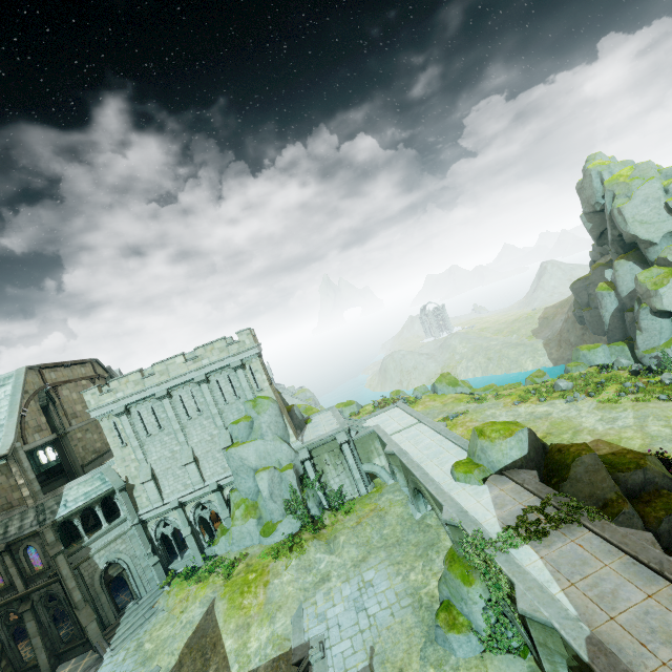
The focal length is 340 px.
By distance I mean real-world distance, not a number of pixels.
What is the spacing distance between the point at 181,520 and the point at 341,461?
13761 mm

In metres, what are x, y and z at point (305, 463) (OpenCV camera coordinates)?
(-2.60, 10.71, 28.22)

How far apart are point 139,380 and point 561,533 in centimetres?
2860

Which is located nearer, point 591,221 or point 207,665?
point 207,665

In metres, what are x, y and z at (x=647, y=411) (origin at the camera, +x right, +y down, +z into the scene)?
(23.58, 5.69, 25.45)

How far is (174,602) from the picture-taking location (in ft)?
80.8

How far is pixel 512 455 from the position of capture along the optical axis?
16.9 meters

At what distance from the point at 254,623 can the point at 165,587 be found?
10.7 meters

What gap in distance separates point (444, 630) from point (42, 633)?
26.5m

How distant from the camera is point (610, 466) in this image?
54.6 feet

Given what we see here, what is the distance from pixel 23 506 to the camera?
930 inches

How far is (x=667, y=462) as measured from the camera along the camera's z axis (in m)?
19.1

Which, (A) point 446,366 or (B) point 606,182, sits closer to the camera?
(B) point 606,182

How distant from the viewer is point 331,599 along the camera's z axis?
19797 millimetres

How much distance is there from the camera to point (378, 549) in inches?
876

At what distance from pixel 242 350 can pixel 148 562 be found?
1791 cm

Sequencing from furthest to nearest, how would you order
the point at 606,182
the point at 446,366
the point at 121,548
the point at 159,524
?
the point at 446,366
the point at 606,182
the point at 159,524
the point at 121,548

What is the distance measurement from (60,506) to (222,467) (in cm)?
1100

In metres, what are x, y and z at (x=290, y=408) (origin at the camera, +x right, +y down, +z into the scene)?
(-4.42, 7.06, 32.50)

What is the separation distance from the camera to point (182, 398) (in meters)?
27.8

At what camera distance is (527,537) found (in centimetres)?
1274

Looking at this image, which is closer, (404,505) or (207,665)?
(207,665)

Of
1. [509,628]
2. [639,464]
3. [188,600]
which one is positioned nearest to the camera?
[509,628]
